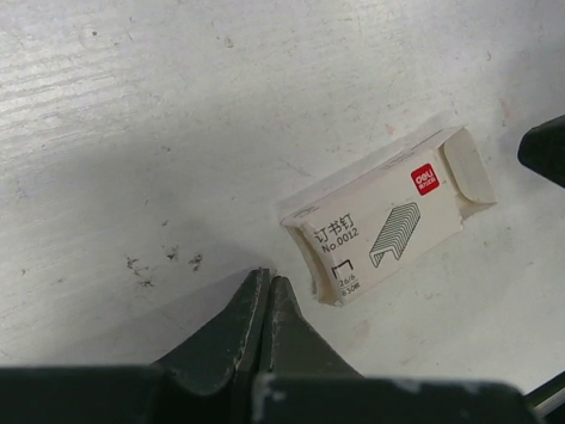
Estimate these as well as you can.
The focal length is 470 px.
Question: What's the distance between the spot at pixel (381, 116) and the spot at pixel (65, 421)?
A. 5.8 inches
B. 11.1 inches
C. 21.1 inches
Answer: A. 5.8 inches

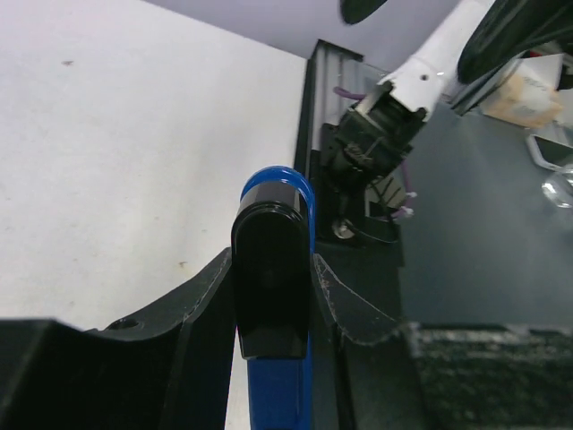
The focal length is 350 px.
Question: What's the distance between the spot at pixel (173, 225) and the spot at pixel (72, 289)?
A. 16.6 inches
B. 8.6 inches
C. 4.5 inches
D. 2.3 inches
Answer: C. 4.5 inches

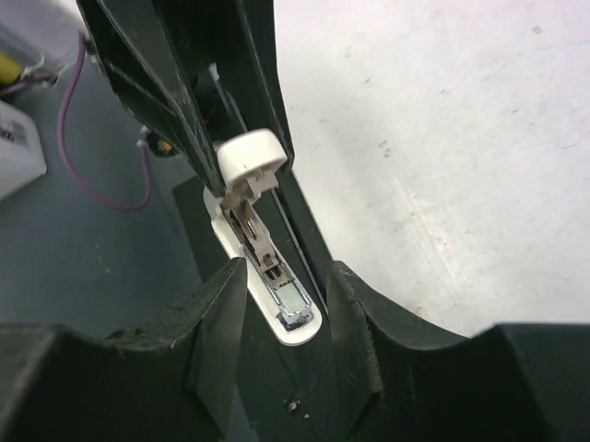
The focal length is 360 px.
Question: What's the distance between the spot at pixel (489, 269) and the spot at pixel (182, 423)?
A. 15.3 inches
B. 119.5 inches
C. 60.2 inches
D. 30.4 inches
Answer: A. 15.3 inches

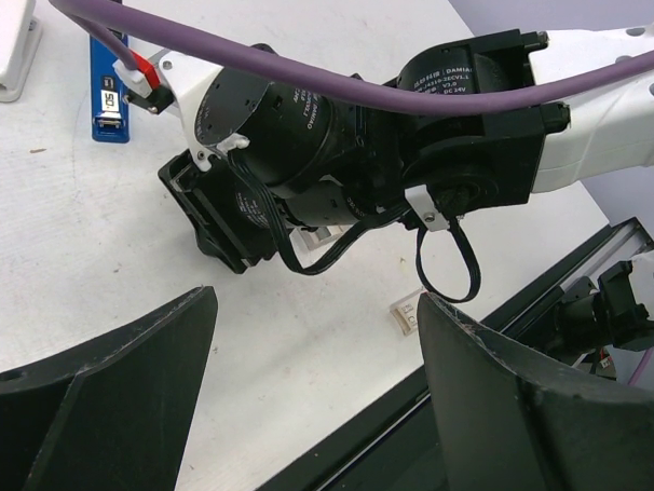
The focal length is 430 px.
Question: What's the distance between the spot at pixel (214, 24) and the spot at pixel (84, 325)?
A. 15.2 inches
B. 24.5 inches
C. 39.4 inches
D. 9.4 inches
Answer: A. 15.2 inches

